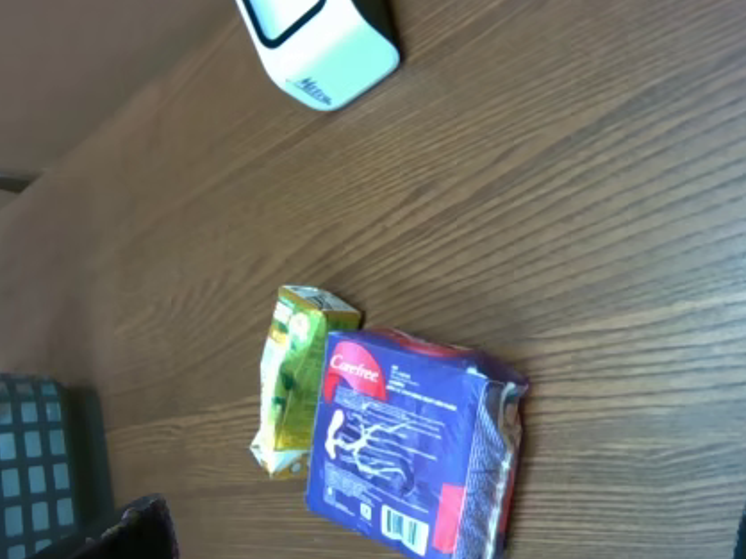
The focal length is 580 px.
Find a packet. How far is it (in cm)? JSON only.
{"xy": [418, 400], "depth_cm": 31.9}
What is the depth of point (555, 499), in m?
0.334
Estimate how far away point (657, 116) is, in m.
0.313
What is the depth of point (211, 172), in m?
0.561
